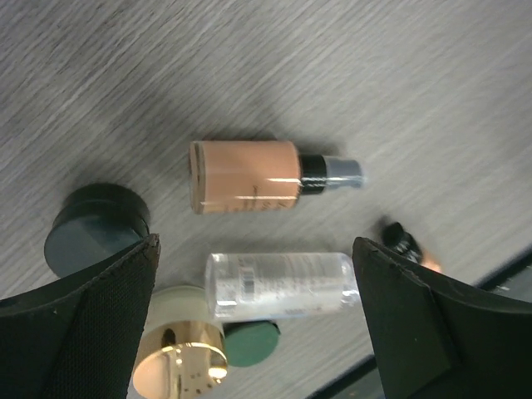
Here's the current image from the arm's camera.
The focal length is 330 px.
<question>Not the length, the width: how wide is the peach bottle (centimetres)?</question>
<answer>3</answer>
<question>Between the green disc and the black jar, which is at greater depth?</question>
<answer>green disc</answer>
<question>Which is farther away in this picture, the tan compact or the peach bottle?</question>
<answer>tan compact</answer>
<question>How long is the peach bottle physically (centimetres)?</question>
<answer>9</answer>
